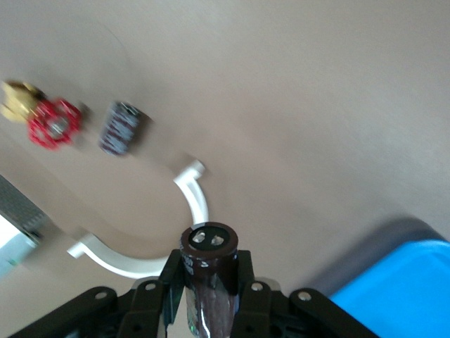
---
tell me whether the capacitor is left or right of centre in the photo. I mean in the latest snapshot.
left
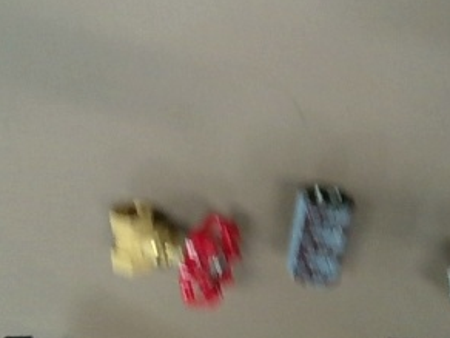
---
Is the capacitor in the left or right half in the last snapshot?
right
